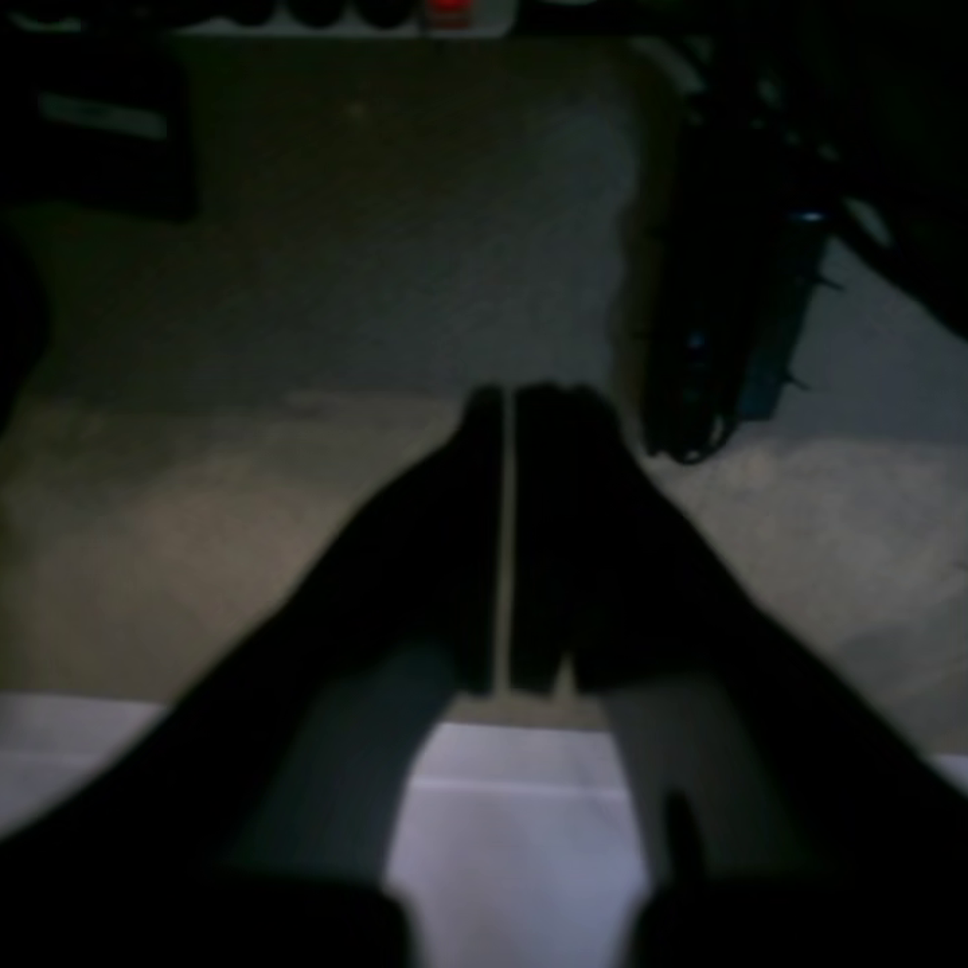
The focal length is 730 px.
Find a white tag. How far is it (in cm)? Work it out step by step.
Pixel: (77, 112)
Edge pixels: (38, 104), (167, 128)
Size in the image = √((167 - 38)² + (128 - 104)²) = 131 px
Actual size ≈ 9.1 cm
Depth = focal length × actual size / size in the image = 730 × 9.1 / 131 = 50.7 cm
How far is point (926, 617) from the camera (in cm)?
87.3
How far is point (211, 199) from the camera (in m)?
0.610
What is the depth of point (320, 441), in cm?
76.6
